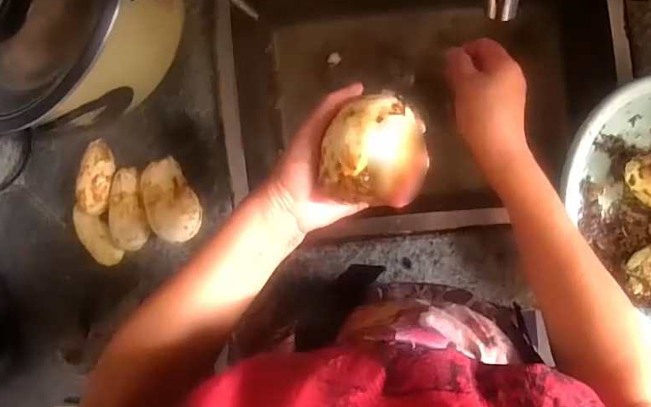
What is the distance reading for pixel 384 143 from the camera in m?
0.376

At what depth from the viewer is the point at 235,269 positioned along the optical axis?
409 mm

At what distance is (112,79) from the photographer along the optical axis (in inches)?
19.10

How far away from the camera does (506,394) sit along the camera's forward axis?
0.266 meters

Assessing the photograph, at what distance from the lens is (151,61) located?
1.778 feet

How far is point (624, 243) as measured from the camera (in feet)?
1.764

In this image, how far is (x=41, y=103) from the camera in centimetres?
43.0

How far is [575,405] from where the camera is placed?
0.849ft
